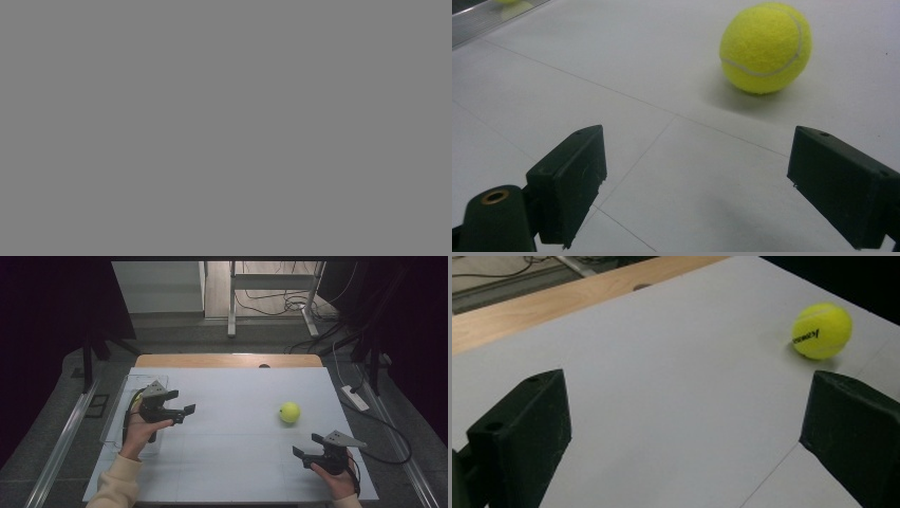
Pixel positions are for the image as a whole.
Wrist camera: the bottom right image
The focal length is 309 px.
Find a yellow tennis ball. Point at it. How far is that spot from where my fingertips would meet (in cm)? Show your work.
Where the fingertips would meet: pixel (680, 400), depth ~ 10.8 cm
Yellow tennis ball: pixel (822, 330), depth ~ 34.9 cm
Ahead = object depth - fingertip depth = 34.9 - 10.8 = 24.1 cm
Right of the fingertips ~ 17.3 cm
Down from the fingertips ~ -9.2 cm
Distance = sqrt(ahead**2 + right**2 + down**2) = sqrt(24.1**2 + 17.3**2 + (-9.2)**2) = 31.1 cm
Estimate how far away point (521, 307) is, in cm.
41.8
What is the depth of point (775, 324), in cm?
43.8
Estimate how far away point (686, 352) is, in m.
0.364
